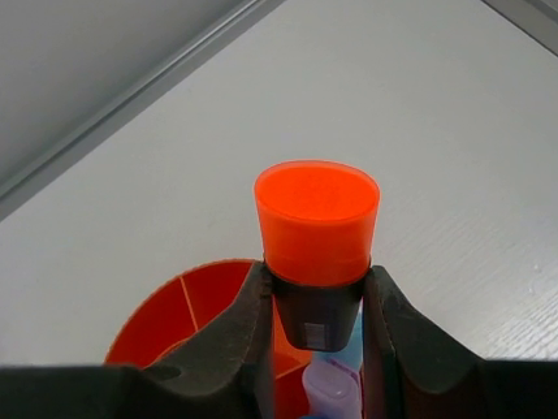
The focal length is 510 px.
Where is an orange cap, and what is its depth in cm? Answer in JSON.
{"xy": [318, 204], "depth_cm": 11.9}
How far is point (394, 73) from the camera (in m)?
0.410
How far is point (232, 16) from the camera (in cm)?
49.7
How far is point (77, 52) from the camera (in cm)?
45.7
